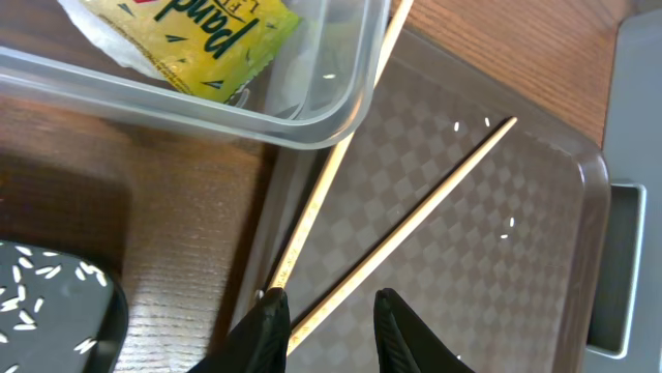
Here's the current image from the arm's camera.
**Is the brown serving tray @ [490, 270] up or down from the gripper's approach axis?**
Down

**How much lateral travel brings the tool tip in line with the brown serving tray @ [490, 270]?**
Right: 0.120m

